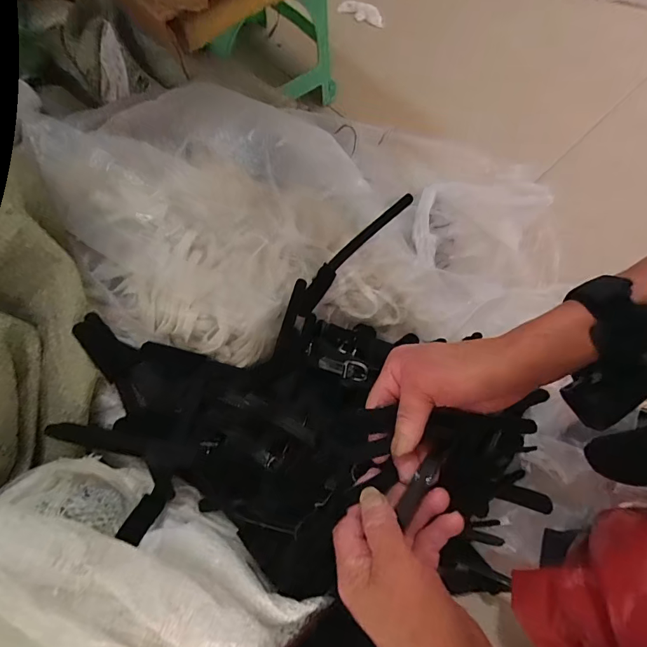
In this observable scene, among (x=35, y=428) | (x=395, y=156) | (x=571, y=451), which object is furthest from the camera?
(x=395, y=156)

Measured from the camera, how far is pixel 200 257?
351mm

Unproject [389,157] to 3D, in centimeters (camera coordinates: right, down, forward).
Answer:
(7.8, -19.7, 48.8)

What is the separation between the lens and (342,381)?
33.9 centimetres

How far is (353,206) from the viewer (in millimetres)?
374

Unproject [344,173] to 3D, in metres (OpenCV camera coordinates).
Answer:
(0.018, -0.133, 0.365)

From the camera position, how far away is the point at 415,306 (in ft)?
1.317

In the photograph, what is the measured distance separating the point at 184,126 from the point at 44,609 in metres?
0.347

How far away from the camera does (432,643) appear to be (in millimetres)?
193

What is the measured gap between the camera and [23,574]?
210 mm

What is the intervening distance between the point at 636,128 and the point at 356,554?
881 millimetres

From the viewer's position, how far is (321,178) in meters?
0.358

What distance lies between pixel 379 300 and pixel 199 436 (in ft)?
0.665

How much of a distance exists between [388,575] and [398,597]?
11 mm

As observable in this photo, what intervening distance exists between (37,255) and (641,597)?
0.443 meters

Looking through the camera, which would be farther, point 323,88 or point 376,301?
point 323,88

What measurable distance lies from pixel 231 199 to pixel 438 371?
23.3 centimetres

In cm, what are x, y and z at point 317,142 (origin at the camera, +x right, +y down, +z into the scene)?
(-0.5, -16.3, 36.9)

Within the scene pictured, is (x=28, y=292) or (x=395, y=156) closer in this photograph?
(x=28, y=292)

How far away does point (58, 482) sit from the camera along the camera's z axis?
12.05 inches

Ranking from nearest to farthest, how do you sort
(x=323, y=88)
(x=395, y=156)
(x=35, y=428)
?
(x=35, y=428)
(x=395, y=156)
(x=323, y=88)

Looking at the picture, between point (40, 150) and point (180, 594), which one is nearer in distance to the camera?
point (180, 594)

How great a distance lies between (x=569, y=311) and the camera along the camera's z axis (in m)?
0.245
